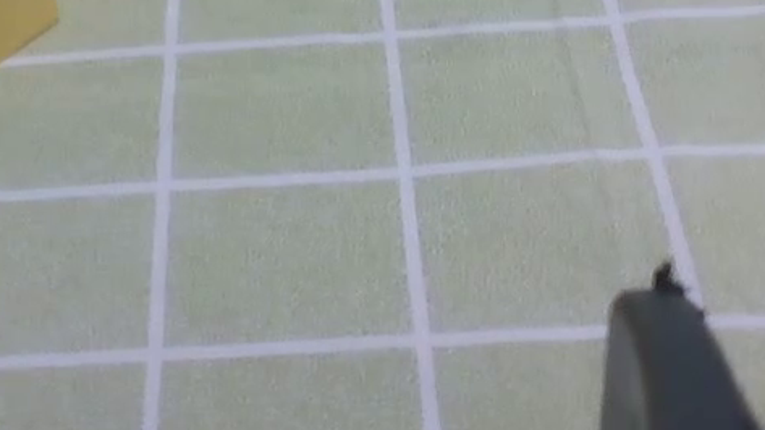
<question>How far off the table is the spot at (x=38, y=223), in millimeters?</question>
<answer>0</answer>
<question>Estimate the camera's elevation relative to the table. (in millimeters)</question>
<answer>226</answer>
